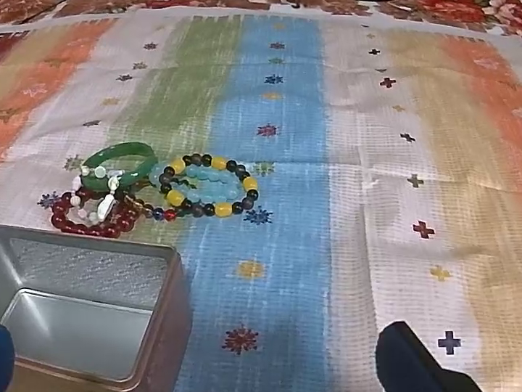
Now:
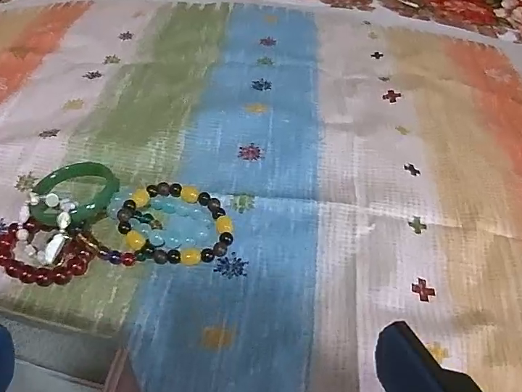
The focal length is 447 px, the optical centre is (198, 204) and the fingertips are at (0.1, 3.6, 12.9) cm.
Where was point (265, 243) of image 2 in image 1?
[285, 198]
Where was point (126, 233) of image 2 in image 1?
[167, 193]
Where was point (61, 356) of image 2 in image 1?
[115, 292]
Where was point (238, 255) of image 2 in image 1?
[263, 207]
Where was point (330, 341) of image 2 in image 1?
[347, 269]
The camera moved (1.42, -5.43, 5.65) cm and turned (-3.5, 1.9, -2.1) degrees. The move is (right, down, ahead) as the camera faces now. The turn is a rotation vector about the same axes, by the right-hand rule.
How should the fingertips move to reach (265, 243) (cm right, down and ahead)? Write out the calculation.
Same point in image 1: (285, 198)
Lens distortion: small
Corrected for the turn = (285, 198) rotated by (3.5, -1.9, 2.1) degrees = (271, 174)
Disparity in y = 174 − 243 = -69 px
Pixels from centre = 174 − 204 = -30 px
Depth = (focal length × move down − pixels from centre × move ahead) ÷ disparity = (447 × (-5.43) − (-30) × 5.65) ÷ (-69) = (-2427.21 − (-169.5)) ÷ (-69) = -2257.71 ÷ (-69) = 32.7 cm
Right of the camera = (x − centre x) × depth ÷ focal length = (265 − 198) × 32.7 ÷ 447 = 4.9 cm
Down from the camera = (y − centre y) × depth ÷ focal length = (243 − 204) × 32.7 ÷ 447 = 2.9 cm
From the fingertips = (right, down, depth) − fingertips = (4.9, 2.9, 32.7) − (0.1, 3.6, 12.9) = (4.8, -0.7, 19.8) cm
Between the fingers? no
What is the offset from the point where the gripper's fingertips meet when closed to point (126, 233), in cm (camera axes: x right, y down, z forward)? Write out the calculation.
Same point in image 1: (167, 193)
Lens distortion: small
Corrected for the turn = (167, 193) rotated by (3.5, -1.9, 2.1) degrees = (153, 164)
Disparity in y = 164 − 233 = -69 px
Pixels from centre = 164 − 204 = -40 px
Depth = (focal length × move down − pixels from centre × move ahead) ÷ disparity = (447 × (-5.43) − (-40) × 5.65) ÷ (-69) = (-2427.21 − (-226)) ÷ (-69) = -2201.21 ÷ (-69) = 31.9 cm
Right of the camera = (x − centre x) × depth ÷ focal length = (126 − 198) × 31.9 ÷ 447 = -5.1 cm
Down from the camera = (y − centre y) × depth ÷ focal length = (233 − 204) × 31.9 ÷ 447 = 2.1 cm
From the fingertips = (right, down, depth) − fingertips = (-5.1, 2.1, 31.9) − (0.1, 3.6, 12.9) = (-5.2, -1.5, 19.0) cm
Between the fingers? no
